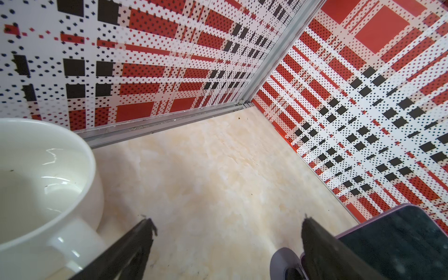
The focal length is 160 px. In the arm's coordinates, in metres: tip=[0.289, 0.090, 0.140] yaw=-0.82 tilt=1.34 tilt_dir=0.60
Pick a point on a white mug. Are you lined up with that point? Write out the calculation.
White mug: at (48, 181)
Spot straight below the gripper: (160, 273)
Offset right in the image ≈ -0.127 m
Offset up in the image ≈ 0.050 m
Image right, in the arm's axes = (cos(yaw), sin(yaw)) = (cos(-0.82), sin(-0.82)) = (0.682, -0.731)
Image up, in the arm's axes = (-sin(yaw), cos(yaw)) = (0.731, 0.682)
Move = offset right · image right + offset up · image up = -0.127 · (0.682, -0.731) + 0.050 · (0.731, 0.682) = (-0.050, 0.127) m
Goal = tip + move = (0.289, 0.090) + (-0.050, 0.127) = (0.239, 0.217) m
Length of the move = √((-0.050)² + 0.127²) = 0.136 m
Lined up (within 0.02 m)? 0.136 ≥ 0.02, so no
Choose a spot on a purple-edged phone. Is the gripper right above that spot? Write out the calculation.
Purple-edged phone: at (412, 237)
Spot straight below the gripper: (160, 273)
Offset right in the image ≈ 0.215 m
Offset up in the image ≈ 0.019 m
Image right, in the arm's axes = (cos(yaw), sin(yaw)) = (cos(-0.82), sin(-0.82)) = (0.682, -0.731)
Image up, in the arm's axes = (-sin(yaw), cos(yaw)) = (0.731, 0.682)
Move = offset right · image right + offset up · image up = 0.215 · (0.682, -0.731) + 0.019 · (0.731, 0.682) = (0.161, -0.144) m
Goal = tip + move = (0.289, 0.090) + (0.161, -0.144) = (0.450, -0.054) m
Length of the move = √(0.161² + (-0.144)²) = 0.216 m
Lined up (within 0.02 m)? 0.216 ≥ 0.02, so no
